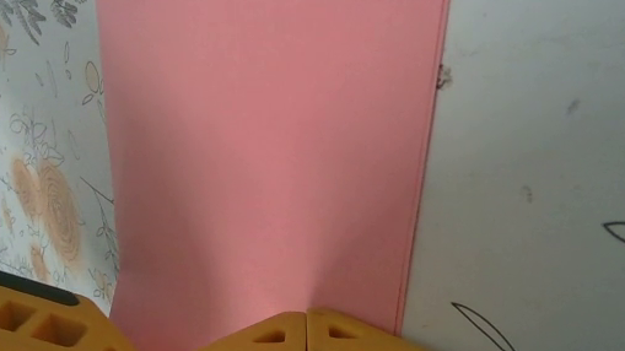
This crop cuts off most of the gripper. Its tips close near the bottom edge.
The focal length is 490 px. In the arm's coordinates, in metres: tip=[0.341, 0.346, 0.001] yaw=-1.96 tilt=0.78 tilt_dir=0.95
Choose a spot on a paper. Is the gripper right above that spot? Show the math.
Paper: pixel (269, 86)
Spot straight below the gripper: (310, 334)
Error right in the image ≈ -0.004 m
Error up in the image ≈ 0.048 m
Image right, in the arm's axes = (cos(yaw), sin(yaw)) = (cos(-1.96), sin(-1.96)) = (-0.379, -0.925)
Image up, in the arm's axes = (-sin(yaw), cos(yaw)) = (0.925, -0.379)
Move = error right × image right + error up × image up = -0.004 × (-0.379, -0.925) + 0.048 × (0.925, -0.379) = (0.046, -0.014) m
Goal = tip + move = (0.341, 0.346) + (0.046, -0.014) = (0.387, 0.332) m
Distance to move = √(0.046² + (-0.014)²) = 0.048 m
Lined up (within 0.02 m)? 0.048 ≥ 0.02, so no
